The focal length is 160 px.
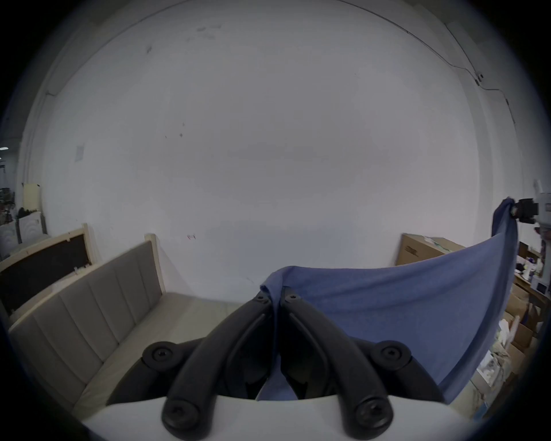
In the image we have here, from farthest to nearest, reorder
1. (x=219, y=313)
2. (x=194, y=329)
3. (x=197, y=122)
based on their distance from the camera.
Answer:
(x=219, y=313), (x=197, y=122), (x=194, y=329)

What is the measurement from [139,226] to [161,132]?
58.0 centimetres

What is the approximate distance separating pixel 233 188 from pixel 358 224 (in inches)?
27.06

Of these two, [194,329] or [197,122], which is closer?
[194,329]

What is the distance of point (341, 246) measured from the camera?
846 millimetres

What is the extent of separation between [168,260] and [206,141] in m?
0.718

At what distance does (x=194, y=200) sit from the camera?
0.771m

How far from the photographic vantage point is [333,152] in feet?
2.453

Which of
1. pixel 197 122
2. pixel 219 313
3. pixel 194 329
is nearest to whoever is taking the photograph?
pixel 194 329

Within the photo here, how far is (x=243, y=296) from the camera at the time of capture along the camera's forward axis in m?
0.886

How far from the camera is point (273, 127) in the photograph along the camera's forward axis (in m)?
0.716

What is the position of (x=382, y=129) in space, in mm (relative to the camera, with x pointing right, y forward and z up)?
(623, 722, 535)

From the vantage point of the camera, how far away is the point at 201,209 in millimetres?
782

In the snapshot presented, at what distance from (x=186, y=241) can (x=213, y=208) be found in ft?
0.823

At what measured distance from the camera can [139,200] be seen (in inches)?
29.63

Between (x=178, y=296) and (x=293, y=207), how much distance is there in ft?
2.907

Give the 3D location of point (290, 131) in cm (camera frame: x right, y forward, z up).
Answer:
(7.3, 72.2, 44.1)

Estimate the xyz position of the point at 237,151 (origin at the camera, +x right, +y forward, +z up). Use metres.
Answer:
(-0.184, 0.733, 0.340)

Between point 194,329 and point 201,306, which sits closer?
point 194,329

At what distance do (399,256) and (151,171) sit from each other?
1.599m

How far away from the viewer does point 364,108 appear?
698mm

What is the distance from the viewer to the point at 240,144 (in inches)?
28.63

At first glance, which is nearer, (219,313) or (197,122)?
(197,122)
